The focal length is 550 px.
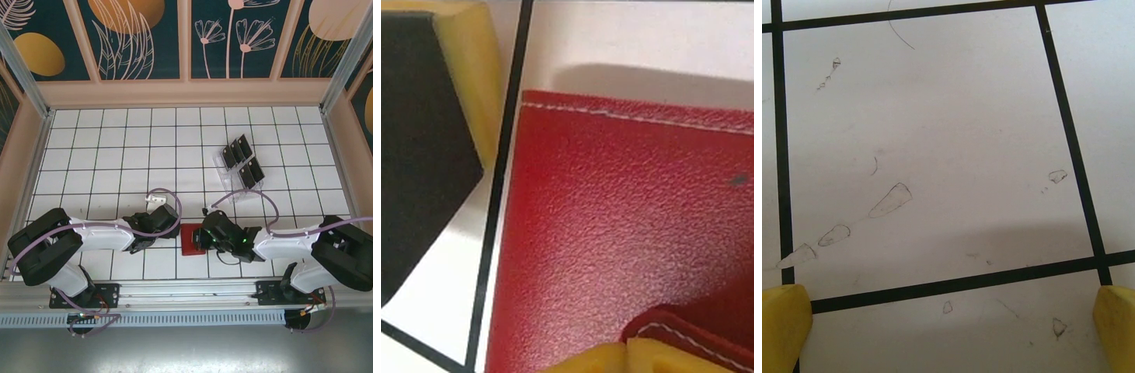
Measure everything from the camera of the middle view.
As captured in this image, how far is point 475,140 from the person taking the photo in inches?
4.61

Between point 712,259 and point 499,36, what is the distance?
0.273ft

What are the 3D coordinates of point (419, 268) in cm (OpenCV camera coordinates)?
(-4.2, 2.3, 16.2)

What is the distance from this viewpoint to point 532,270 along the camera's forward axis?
0.120m

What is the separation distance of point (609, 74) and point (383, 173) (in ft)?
0.171

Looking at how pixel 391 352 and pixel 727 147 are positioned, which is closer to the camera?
pixel 727 147

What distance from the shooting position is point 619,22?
0.121 meters

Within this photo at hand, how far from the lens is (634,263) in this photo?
0.342ft

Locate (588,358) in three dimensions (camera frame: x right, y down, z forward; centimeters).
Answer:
(0.3, 2.6, 8.3)

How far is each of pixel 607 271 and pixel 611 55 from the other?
48mm

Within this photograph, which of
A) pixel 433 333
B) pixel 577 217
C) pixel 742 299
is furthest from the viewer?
pixel 433 333

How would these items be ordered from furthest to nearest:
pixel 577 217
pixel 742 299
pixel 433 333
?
pixel 433 333, pixel 577 217, pixel 742 299

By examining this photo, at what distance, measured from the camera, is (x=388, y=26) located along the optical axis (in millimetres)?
94

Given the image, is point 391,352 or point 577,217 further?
point 391,352

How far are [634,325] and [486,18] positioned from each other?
3.15 inches

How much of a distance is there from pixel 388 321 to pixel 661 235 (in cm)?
10.4

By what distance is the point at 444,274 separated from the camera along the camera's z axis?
15.5 centimetres

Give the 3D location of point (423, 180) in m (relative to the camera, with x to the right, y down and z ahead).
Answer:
(-0.028, -0.001, 0.109)

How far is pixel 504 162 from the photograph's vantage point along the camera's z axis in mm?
142

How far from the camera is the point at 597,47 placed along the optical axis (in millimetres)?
124

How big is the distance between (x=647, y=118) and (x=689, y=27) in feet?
0.077

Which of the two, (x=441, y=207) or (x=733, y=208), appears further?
(x=441, y=207)

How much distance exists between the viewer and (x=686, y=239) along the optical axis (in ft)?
0.320
